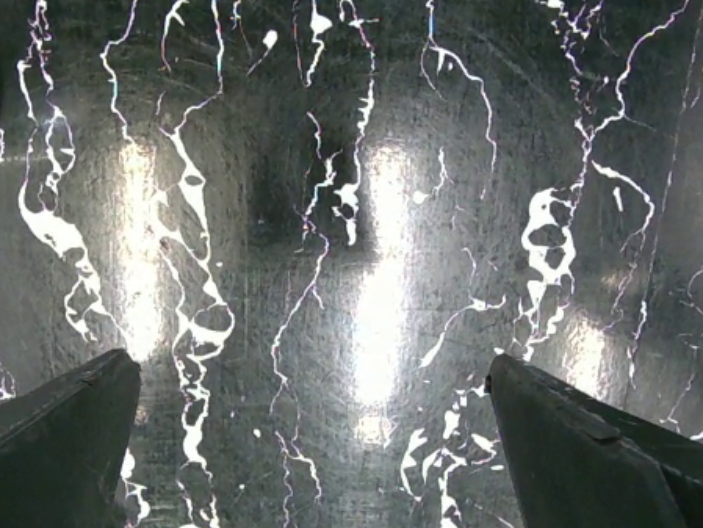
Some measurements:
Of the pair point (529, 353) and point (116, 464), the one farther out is point (529, 353).
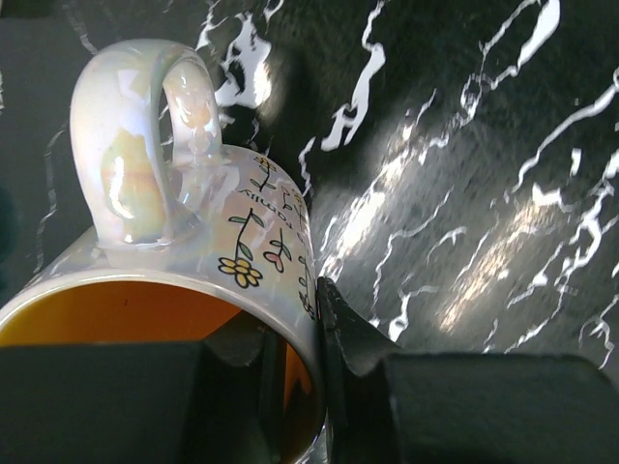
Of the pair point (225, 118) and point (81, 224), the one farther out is point (81, 224).
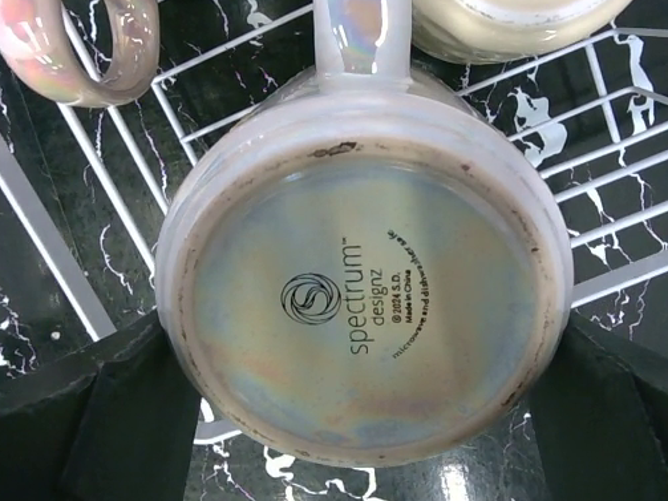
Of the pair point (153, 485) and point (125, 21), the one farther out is point (125, 21).
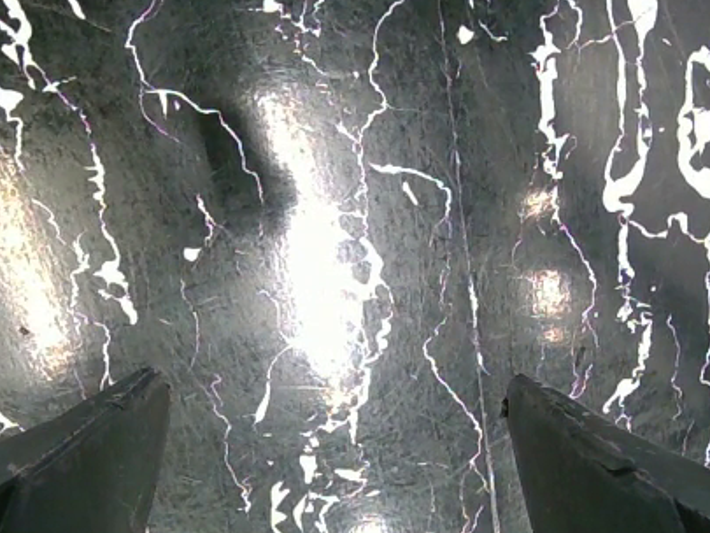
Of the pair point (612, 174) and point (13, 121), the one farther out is point (612, 174).
